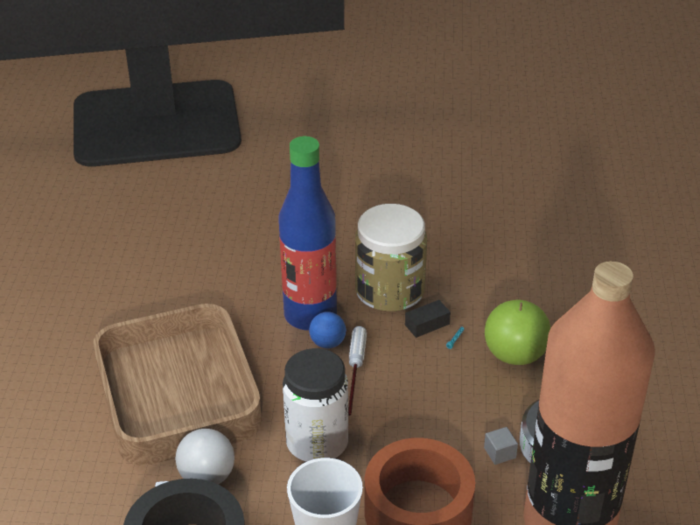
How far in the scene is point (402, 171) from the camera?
1595 mm

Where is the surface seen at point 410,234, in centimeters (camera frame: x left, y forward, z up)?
(-6.6, 134.2, 3.0)

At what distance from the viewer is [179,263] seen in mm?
1461

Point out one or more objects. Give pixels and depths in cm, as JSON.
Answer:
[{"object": "bottle", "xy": [590, 406], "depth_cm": 101.3}, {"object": "monitor", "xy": [145, 39], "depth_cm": 158.8}]

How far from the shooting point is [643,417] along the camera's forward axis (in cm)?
127.4

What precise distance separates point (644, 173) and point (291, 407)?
64.5 centimetres

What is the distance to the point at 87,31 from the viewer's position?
1.57 m

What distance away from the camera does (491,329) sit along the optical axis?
1.31 metres

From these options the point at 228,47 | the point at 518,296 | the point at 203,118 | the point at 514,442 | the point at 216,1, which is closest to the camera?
the point at 514,442

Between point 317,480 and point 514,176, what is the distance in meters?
0.60

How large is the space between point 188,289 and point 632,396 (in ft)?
1.95

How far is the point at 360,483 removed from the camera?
1.10 m

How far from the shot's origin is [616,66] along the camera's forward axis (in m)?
1.78

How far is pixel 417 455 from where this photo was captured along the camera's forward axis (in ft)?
3.90

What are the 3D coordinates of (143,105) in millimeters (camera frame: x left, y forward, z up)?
(278, 1663, 211)

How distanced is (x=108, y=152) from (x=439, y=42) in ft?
1.75

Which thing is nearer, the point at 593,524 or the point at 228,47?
the point at 593,524
